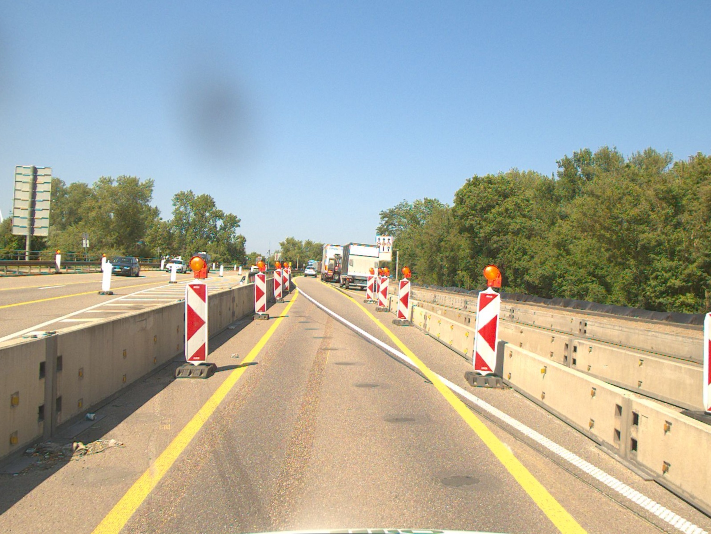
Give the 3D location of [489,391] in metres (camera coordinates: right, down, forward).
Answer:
(1.67, 1.48, 9.00)

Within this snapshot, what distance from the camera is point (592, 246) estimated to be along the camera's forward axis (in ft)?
159

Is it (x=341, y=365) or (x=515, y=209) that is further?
(x=515, y=209)

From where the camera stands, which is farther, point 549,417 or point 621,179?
point 621,179

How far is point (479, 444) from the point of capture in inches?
242

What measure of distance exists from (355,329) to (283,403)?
8897 mm

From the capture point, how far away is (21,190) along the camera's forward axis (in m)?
56.1

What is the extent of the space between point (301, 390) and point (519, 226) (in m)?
57.9

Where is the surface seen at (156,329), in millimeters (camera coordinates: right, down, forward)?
(-2717, 813, 9750)

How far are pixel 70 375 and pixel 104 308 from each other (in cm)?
1585

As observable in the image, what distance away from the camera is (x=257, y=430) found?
6.58 metres

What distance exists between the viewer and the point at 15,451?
5.37 m

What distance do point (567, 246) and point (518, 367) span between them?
41.2m

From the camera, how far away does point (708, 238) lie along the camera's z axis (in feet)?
104

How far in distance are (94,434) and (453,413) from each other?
353 centimetres

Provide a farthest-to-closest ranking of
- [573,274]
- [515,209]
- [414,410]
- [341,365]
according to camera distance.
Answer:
1. [515,209]
2. [573,274]
3. [341,365]
4. [414,410]

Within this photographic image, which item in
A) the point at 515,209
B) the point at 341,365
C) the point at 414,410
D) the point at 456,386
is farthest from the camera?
the point at 515,209

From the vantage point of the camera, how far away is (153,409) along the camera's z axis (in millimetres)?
7533

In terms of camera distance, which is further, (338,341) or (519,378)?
(338,341)

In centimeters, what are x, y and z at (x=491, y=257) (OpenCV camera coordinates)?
(1221, -80, 6448)

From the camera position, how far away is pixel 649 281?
37.5 metres

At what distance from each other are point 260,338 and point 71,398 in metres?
8.05

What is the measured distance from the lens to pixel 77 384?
667 centimetres
